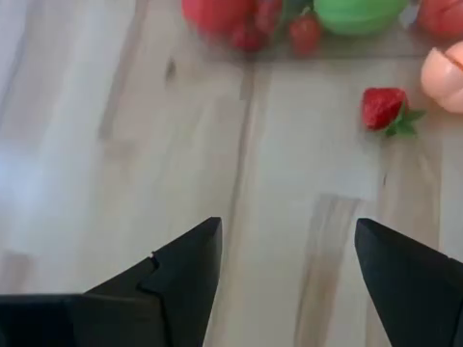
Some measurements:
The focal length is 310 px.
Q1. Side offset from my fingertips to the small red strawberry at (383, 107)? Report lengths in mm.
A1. 72 right

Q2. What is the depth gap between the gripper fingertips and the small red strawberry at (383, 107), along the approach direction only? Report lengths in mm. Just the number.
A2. 116

